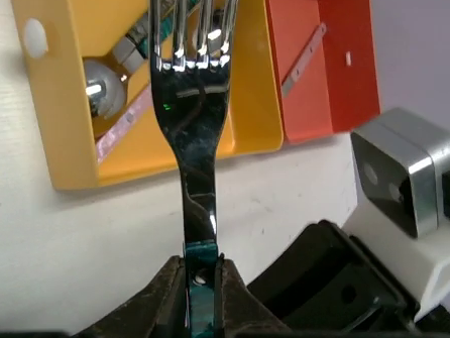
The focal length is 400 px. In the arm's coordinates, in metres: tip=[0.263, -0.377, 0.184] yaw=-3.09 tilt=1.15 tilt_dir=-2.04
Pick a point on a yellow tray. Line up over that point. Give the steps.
Yellow tray: at (86, 12)
Spot straight below the gripper: (23, 252)
Error right in the picture ≈ 0.037 m
Error up in the picture ≈ 0.176 m
Picture right, in the arm's axes = (cos(yaw), sin(yaw)) = (cos(-3.09), sin(-3.09)) = (-0.999, -0.052)
Picture up, in the arm's axes = (-sin(yaw), cos(yaw)) = (0.052, -0.999)
Move = error right * picture right + error up * picture up = 0.037 * (-0.999, -0.052) + 0.176 * (0.052, -0.999) = (-0.028, -0.178) m
New position = tip + move = (0.263, -0.377) + (-0.028, -0.178) = (0.235, -0.555) m
Length of the move = sqrt((-0.028)^2 + (-0.178)^2) = 0.180 m
Lined up already (within 0.02 m)? 0.180 >= 0.02, so no
